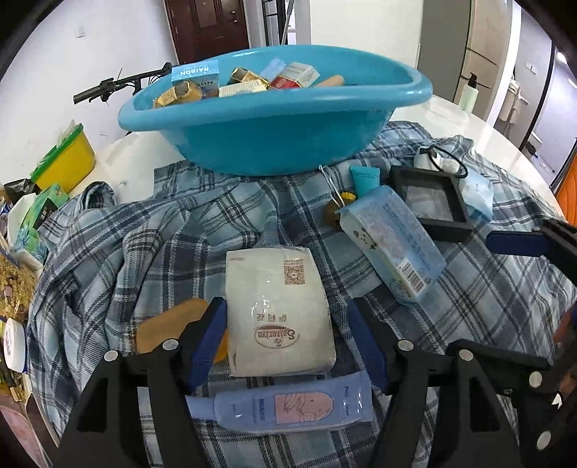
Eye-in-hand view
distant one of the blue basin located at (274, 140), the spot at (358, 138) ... spot at (358, 138)
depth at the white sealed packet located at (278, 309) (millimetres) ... 116
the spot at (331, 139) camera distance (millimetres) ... 154
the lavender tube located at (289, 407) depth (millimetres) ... 97
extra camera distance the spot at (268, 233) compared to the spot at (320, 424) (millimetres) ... 68
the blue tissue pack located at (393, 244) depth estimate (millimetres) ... 125
